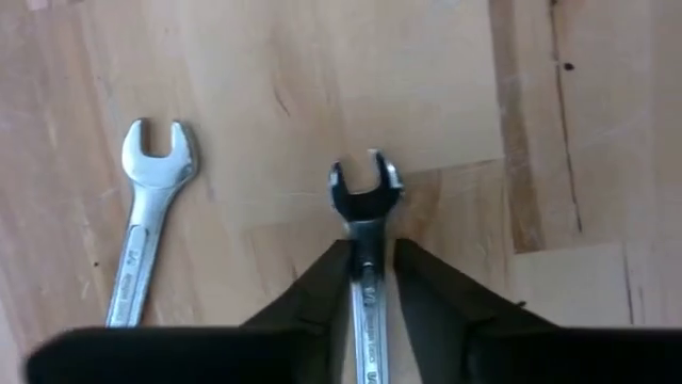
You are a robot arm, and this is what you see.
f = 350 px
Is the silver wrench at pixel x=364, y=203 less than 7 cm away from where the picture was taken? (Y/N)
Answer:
N
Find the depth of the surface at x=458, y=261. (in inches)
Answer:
~3.7 in
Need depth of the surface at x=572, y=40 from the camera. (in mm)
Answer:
~82 mm
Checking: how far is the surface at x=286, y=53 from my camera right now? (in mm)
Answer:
~84 mm
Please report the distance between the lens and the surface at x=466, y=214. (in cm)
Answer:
~9.1 cm
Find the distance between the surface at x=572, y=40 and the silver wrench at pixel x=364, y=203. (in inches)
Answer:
~2.5 in
